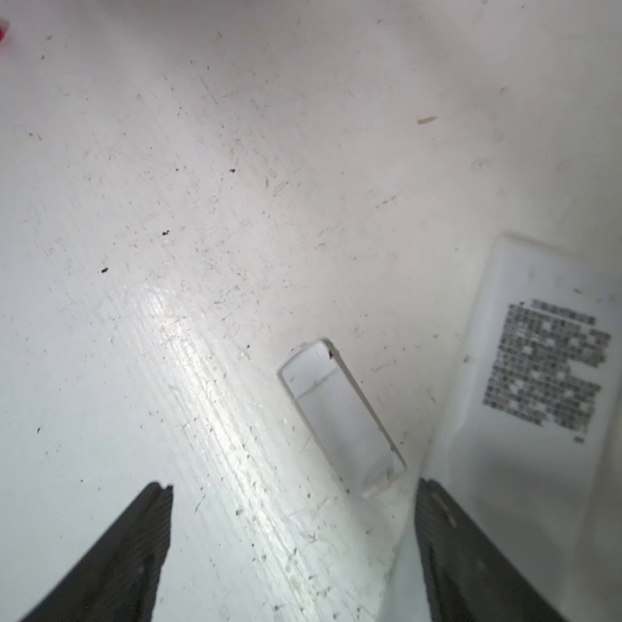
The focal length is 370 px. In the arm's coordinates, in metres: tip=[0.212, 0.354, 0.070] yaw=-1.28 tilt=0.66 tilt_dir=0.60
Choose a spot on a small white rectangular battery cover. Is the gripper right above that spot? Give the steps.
Small white rectangular battery cover: pixel (340, 416)
Spot straight below the gripper: (322, 444)
Gap right in the picture: about 0.009 m
Gap up in the picture: about 0.011 m
Picture right, in the arm's axes = (cos(yaw), sin(yaw)) = (cos(-1.28), sin(-1.28)) = (0.287, -0.958)
Picture up, in the arm's axes = (-sin(yaw), cos(yaw)) = (0.958, 0.287)
Move = gap right * picture right + gap up * picture up = 0.009 * (0.287, -0.958) + 0.011 * (0.958, 0.287) = (0.013, -0.005) m
New position = tip + move = (0.212, 0.354) + (0.013, -0.005) = (0.225, 0.349) m
Distance to move = sqrt(0.013^2 + (-0.005)^2) = 0.014 m
Lined up (within 0.02 m)? 0.014 < 0.02, so yes
